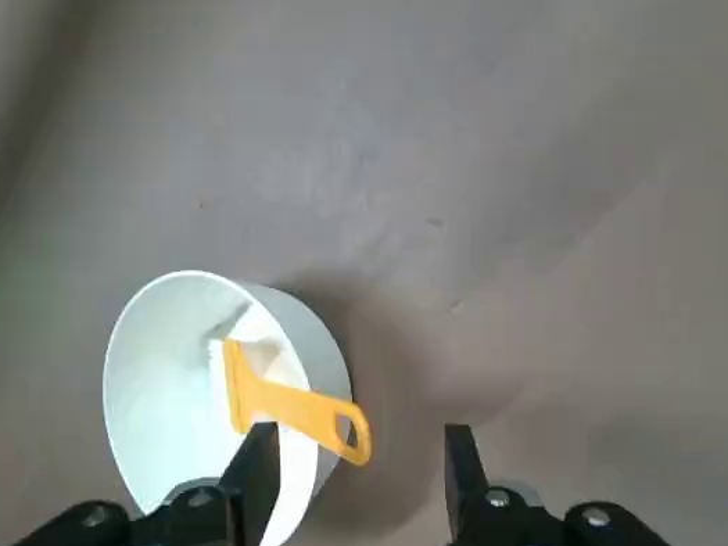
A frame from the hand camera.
Euclidean the surface at (x=534, y=209)–the white bowl seen at (x=157, y=395): 0.19 metres.
orange brush in frame: Yes.
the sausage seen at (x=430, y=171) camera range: No sausage in this image.
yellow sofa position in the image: Yellow sofa not found.
Euclidean distance the surface at (x=516, y=458) to the surface at (x=192, y=543): 0.15 metres.
